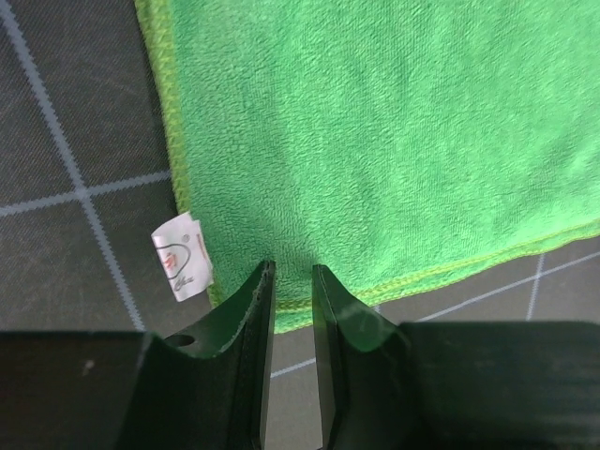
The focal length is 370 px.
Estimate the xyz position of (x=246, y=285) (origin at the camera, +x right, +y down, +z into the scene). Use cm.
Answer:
(-1.7, 1.8, 11.5)

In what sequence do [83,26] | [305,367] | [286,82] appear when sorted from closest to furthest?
[83,26] → [286,82] → [305,367]

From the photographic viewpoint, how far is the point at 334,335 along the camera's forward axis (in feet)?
0.253

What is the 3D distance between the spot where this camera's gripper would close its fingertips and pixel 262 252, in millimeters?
15

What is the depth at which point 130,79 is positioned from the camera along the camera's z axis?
11.0cm

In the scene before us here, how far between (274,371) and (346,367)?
0.450 feet

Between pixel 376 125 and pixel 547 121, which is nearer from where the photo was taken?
pixel 376 125

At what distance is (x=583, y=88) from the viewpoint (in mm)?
166

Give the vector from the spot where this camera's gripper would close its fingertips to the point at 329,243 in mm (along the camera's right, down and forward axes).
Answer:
(15, -12, 3)

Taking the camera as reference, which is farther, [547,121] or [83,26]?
[547,121]

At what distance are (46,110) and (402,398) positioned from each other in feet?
0.397

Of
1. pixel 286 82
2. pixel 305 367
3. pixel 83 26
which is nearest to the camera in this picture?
pixel 83 26

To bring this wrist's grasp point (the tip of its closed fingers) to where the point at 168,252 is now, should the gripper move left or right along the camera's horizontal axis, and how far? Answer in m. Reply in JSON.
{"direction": "left", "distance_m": 0.043}

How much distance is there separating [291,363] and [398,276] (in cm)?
6.7

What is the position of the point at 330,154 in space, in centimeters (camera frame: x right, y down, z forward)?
(1.1, -2.8, 13.9)

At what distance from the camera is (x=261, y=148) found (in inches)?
5.10

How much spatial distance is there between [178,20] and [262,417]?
0.114 meters

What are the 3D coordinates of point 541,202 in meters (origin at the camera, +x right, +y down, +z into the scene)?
(0.120, -0.012, 0.182)

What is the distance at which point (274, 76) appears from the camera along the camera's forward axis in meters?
0.122

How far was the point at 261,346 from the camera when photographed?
0.095 meters

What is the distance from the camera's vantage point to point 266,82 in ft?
0.401

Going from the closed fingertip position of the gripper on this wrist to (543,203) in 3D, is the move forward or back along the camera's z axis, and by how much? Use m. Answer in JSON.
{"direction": "forward", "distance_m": 0.033}

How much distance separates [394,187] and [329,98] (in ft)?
0.152

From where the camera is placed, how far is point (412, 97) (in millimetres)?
141

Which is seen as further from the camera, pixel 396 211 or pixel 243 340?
pixel 396 211

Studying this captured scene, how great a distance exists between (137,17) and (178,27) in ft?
0.037

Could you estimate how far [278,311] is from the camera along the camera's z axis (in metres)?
0.157
